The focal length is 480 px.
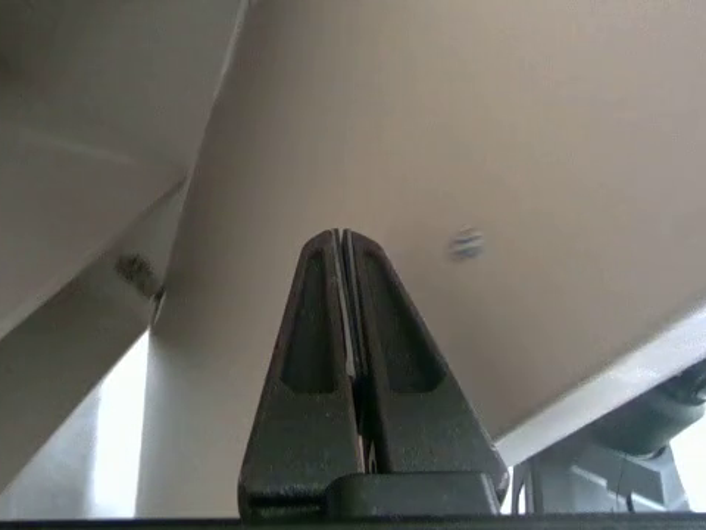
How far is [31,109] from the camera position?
43.6 centimetres

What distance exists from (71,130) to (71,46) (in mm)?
77

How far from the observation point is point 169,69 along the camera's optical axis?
406mm

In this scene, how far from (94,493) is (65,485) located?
4.1 centimetres

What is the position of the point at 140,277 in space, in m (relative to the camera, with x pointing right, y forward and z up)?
(-0.255, 0.550, -0.015)

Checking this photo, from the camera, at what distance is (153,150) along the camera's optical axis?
1.492 ft

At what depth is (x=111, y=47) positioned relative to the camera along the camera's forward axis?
414 mm

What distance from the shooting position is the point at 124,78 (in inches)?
16.80

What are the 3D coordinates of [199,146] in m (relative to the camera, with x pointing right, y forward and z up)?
(-0.145, 0.439, 0.112)

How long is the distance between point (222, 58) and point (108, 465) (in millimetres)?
555

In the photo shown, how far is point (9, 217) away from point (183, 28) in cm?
20.7

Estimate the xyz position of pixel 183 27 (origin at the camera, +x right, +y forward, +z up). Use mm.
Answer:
(-140, 381, 195)

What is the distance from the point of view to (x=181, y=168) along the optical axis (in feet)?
1.498

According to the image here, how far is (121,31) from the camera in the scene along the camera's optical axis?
402 millimetres

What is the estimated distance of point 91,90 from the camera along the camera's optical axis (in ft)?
1.453

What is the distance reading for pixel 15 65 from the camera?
45.0cm

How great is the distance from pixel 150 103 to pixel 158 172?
0.211ft

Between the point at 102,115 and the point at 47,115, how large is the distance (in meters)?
0.051
